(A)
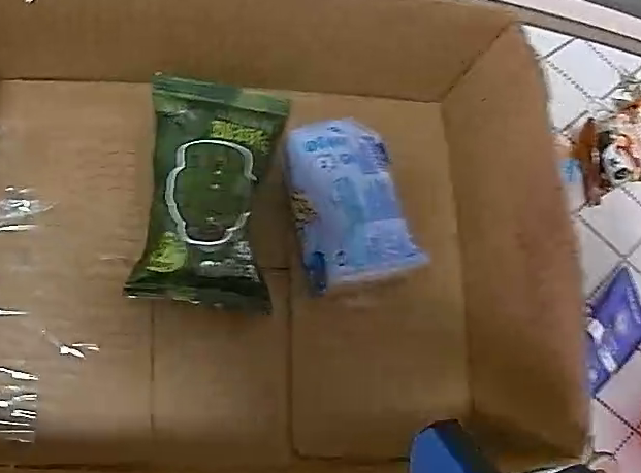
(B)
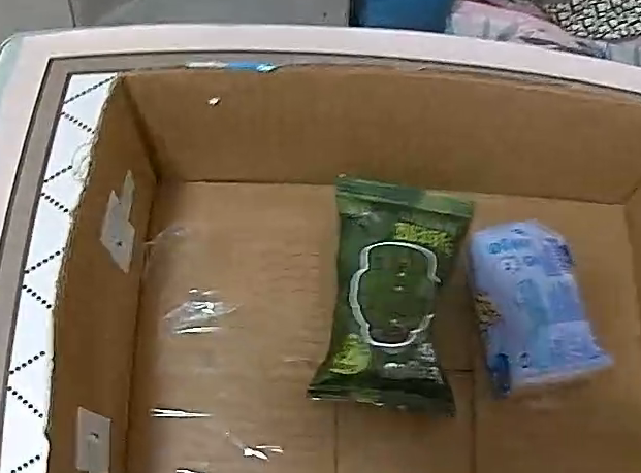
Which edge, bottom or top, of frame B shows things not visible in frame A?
top
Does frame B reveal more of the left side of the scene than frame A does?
yes
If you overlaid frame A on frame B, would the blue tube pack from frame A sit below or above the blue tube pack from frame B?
above
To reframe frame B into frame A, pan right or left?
right
